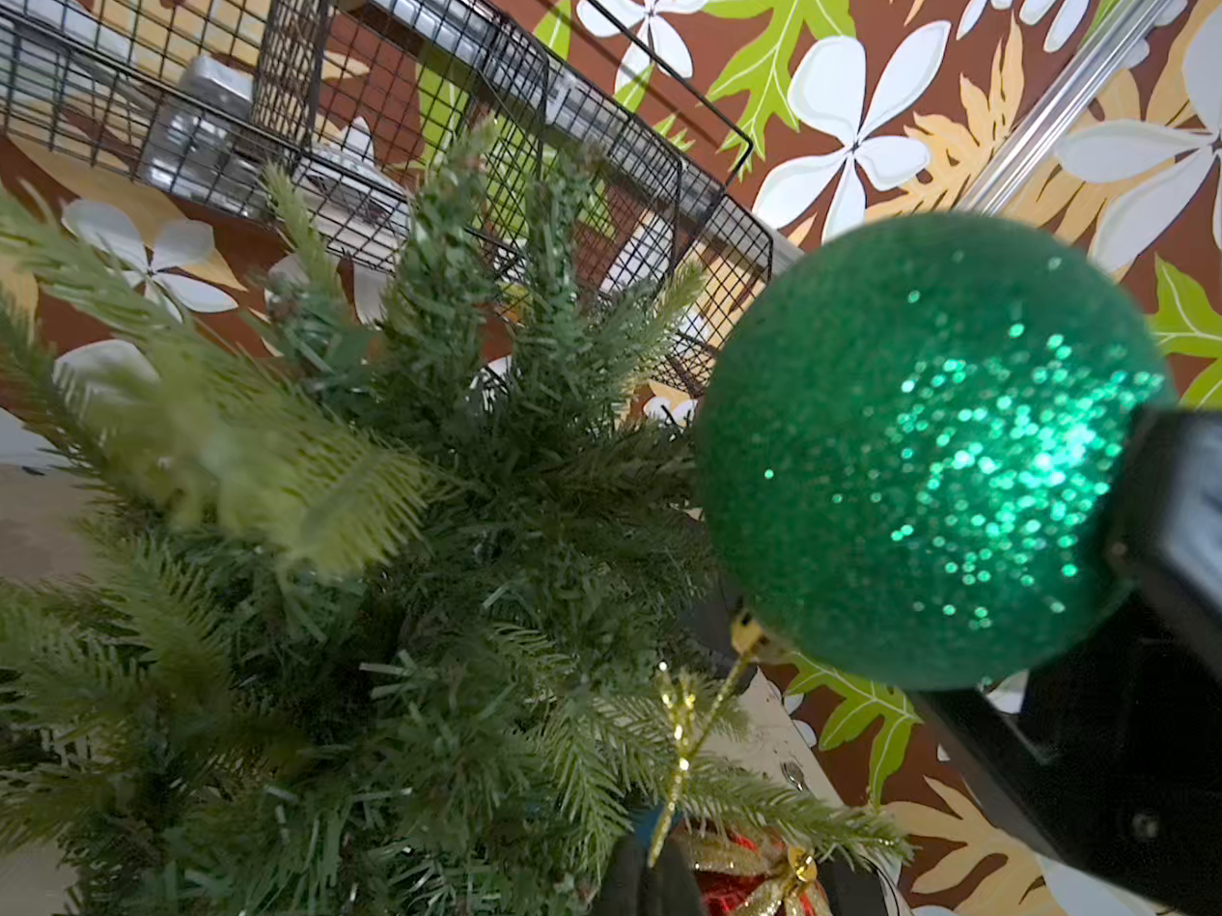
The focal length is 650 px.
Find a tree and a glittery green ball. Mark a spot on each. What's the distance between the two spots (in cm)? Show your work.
Tree: pixel (323, 733), depth ≈ 19.7 cm
Glittery green ball: pixel (934, 375), depth ≈ 6.5 cm
Offset in the image plane ≈ 14.7 cm
Depth offset = 19.7 - 6.5 = 13.2 cm
Distance = sqrt(offset in the image plane^2 + depth offset^2) = sqrt(14.7^2 + 13.2^2) = 19.8 cm
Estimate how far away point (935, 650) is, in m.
0.073
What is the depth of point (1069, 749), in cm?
12.5
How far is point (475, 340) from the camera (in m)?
0.163
